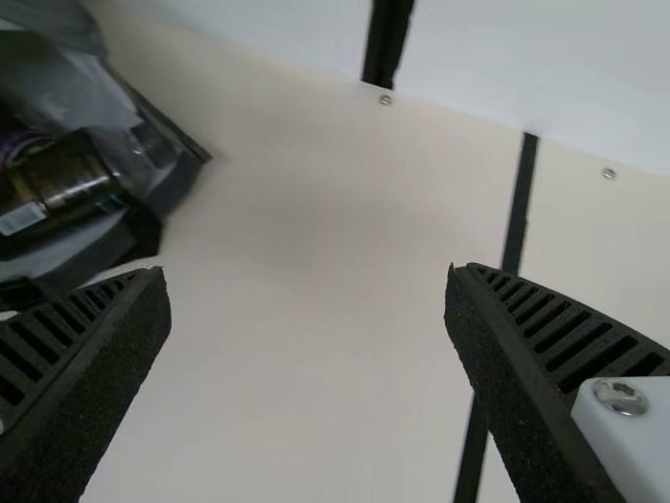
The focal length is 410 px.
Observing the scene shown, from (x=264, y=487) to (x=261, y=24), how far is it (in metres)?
0.457

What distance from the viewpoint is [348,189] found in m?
0.412

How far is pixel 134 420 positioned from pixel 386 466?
0.196m

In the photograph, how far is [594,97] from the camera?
0.399m

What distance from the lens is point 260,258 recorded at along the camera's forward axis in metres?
0.375

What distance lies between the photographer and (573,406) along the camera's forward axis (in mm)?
65

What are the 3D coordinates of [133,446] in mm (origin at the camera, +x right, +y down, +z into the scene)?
(-151, 147, 305)

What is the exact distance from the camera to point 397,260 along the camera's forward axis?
0.384 m

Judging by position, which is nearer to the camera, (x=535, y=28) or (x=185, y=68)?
(x=535, y=28)

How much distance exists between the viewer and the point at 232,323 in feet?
1.145

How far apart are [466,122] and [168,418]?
1.361 feet

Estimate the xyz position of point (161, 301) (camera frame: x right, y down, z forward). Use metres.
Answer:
(-0.047, 0.014, 0.110)

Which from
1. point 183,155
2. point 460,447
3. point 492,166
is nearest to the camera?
point 460,447

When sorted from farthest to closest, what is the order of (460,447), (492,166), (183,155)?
(492,166) → (183,155) → (460,447)

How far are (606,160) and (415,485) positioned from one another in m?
0.395

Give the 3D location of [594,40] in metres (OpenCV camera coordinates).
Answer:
(0.225, -0.183, 0.354)

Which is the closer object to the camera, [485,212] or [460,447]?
[460,447]

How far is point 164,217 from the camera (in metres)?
0.386

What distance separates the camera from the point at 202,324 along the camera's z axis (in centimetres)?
34.7

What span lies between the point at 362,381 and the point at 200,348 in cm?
13.6

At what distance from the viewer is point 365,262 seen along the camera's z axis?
14.99 inches

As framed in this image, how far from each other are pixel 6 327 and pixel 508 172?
0.444 metres

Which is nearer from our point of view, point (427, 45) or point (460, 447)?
point (460, 447)
